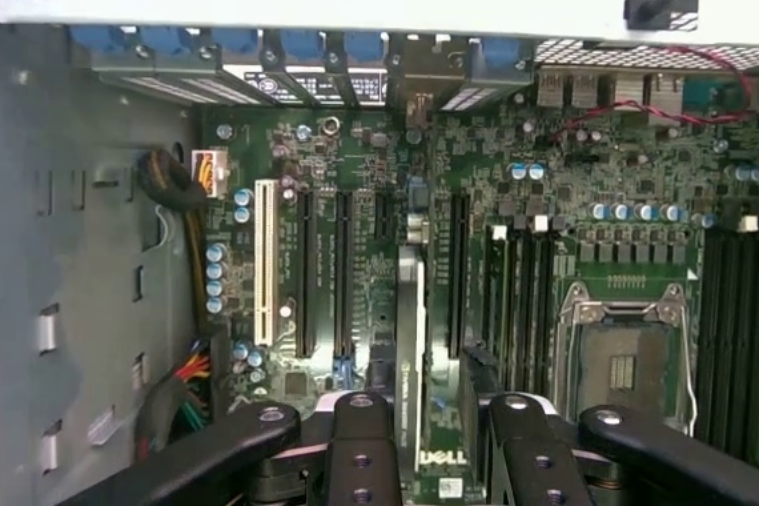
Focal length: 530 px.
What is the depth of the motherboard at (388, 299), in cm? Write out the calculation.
Physical span ≈ 27.5 cm
Edge pixels: (210, 318), (704, 266)
Span in the image = √((704 − 210)² + (318 − 266)²) = 497 px
Distance from the camera = focal length × physical span / span in the image = 530 × 27.5 / 497 = 29.3 cm
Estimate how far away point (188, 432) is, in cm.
25.4
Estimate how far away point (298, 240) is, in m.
0.277
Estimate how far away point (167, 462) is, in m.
0.084
